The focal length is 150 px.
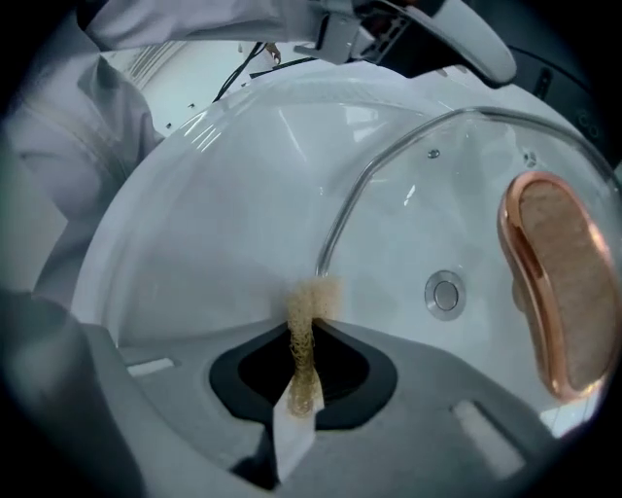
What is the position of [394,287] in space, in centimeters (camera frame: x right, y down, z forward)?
(10.3, 5.0, 15.8)

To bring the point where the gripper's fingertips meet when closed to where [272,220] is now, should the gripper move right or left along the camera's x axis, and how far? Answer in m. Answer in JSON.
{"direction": "left", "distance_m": 0.037}

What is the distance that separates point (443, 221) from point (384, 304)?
0.499ft

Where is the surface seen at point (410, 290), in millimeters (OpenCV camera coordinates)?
(124, 53, 152)

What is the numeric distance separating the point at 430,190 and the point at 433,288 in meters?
0.14

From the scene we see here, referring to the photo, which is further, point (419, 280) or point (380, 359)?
point (419, 280)

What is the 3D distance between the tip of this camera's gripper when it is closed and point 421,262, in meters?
0.17

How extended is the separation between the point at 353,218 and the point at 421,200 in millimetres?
116

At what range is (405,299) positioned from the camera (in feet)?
0.49

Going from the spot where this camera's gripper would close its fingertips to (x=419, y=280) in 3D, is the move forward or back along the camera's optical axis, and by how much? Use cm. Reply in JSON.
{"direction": "forward", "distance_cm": 4.7}

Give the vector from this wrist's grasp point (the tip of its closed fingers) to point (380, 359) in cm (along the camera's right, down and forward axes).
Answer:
(3.9, -0.4, -5.6)

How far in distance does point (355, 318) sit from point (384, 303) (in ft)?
0.12

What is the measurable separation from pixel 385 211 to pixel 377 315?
137 millimetres

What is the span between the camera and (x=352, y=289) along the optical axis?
6.59 inches

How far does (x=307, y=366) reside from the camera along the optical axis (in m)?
0.09

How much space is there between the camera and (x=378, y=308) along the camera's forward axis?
15.1 cm

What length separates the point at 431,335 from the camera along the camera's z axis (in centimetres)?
12.2

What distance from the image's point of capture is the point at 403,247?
0.17 metres

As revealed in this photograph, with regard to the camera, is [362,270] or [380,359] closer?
[380,359]

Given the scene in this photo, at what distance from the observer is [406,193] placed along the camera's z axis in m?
0.19

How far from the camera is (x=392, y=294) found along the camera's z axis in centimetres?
15.5

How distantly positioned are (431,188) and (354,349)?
0.799 feet

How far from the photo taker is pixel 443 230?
164 millimetres

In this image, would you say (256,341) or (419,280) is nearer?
(256,341)

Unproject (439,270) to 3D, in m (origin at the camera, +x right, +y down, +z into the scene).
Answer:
(0.169, 0.032, 0.149)
